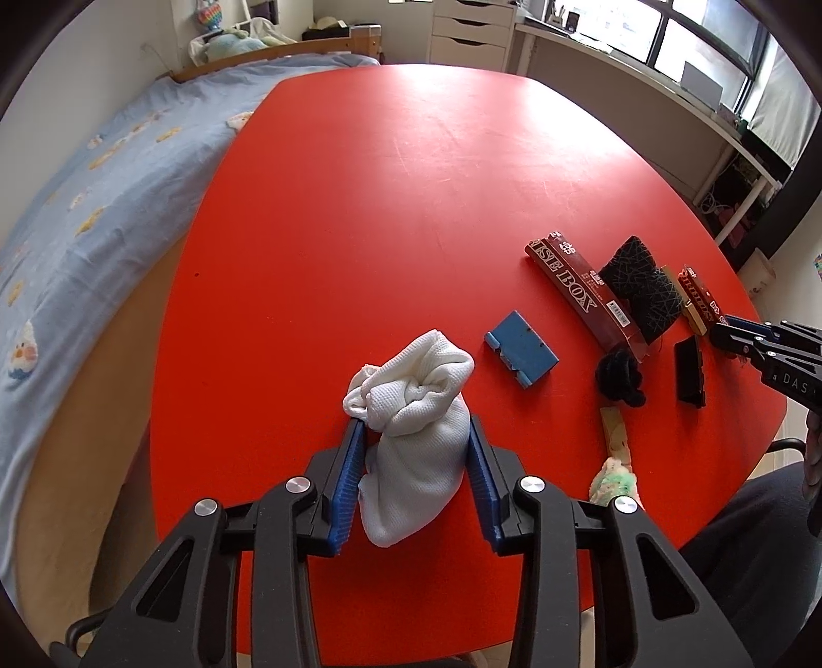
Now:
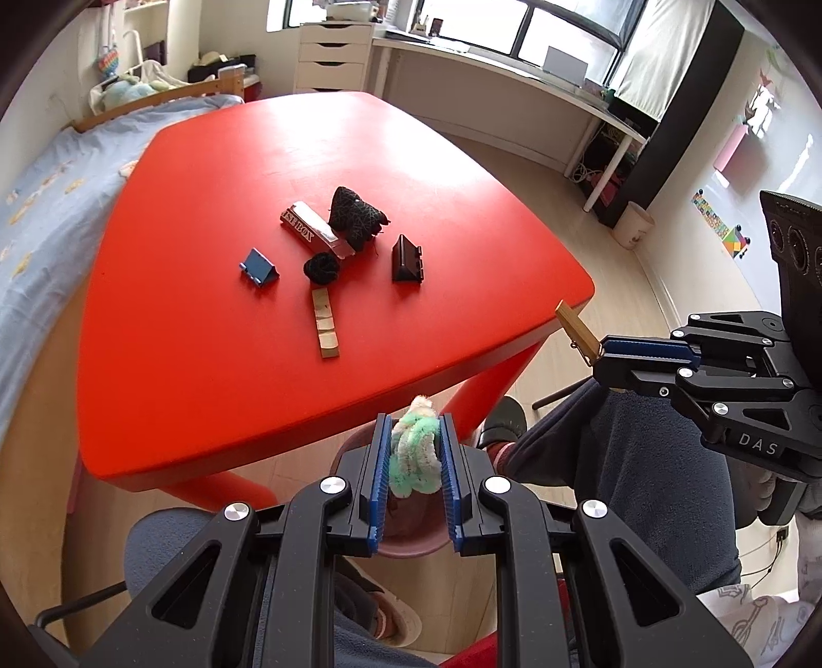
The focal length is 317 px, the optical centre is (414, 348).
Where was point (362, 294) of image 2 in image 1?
[653, 424]
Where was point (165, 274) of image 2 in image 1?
[321, 312]
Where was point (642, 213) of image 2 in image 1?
[766, 263]
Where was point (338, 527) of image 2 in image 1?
on the gripper
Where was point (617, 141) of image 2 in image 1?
[748, 178]
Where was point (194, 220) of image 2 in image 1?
[365, 212]
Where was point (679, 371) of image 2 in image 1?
moved
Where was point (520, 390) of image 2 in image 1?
hidden
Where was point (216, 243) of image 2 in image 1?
[419, 270]
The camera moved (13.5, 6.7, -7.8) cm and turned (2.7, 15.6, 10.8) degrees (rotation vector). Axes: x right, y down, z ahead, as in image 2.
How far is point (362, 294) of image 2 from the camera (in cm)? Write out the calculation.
Match in image 1: (653, 424)
Lens distortion: too large to triangulate
Depth ≈ 23.8 cm
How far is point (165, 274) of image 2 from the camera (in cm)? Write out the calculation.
Match in image 1: (321, 312)
Lens distortion: too large to triangulate
Depth ≈ 21.0 cm
